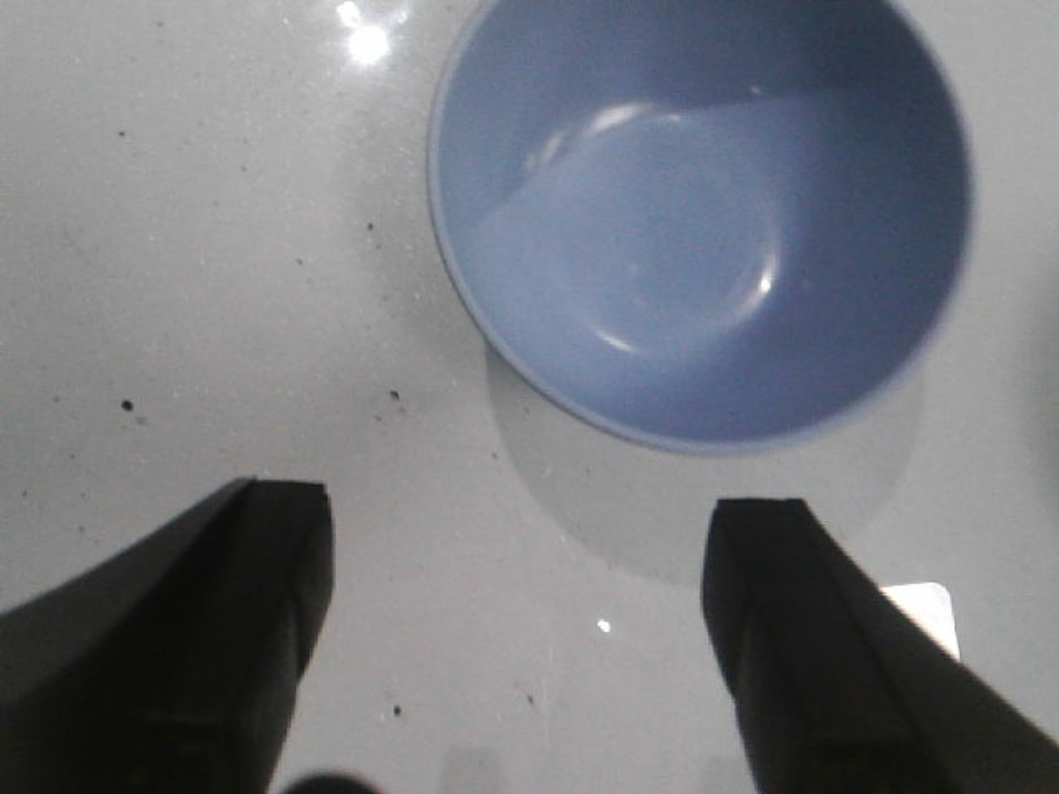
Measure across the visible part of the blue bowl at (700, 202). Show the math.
Physical size ~ 12.9 cm
Edges: (436, 225), (965, 225)
Apparent size = 965 - 436 = 529 px
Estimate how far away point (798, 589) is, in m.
0.09
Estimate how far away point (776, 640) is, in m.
0.08
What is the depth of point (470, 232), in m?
0.22
